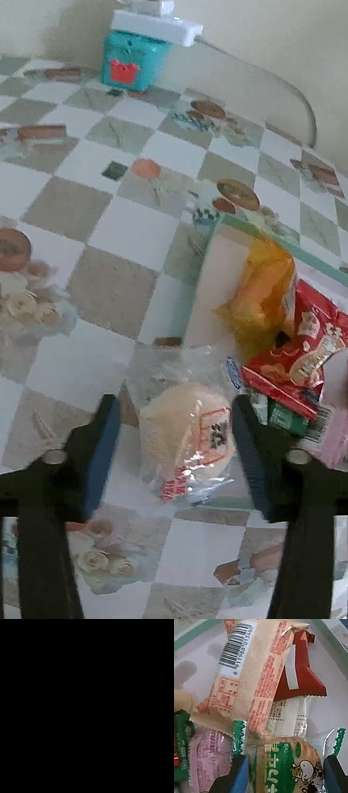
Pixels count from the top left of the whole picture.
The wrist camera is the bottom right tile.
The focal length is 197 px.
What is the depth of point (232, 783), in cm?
8.8
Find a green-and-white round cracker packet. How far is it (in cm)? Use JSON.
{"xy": [287, 780], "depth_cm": 11.7}
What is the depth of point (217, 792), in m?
0.080
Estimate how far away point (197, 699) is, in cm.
21.3
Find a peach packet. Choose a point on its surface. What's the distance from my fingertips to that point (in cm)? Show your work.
Where the fingertips would meet: pixel (285, 762), depth: about 12.9 cm
Peach packet: pixel (249, 665), depth: about 12.0 cm
Ahead = object depth - fingertip depth = 12.0 - 12.9 = -0.9 cm
Right of the fingertips: about -2.3 cm
Down from the fingertips: about -6.3 cm
Distance = sqrt(ahead^2 + right^2 + down^2) = sqrt((-0.9)^2 + (-2.3)^2 + (-6.3)^2) = 6.8 cm
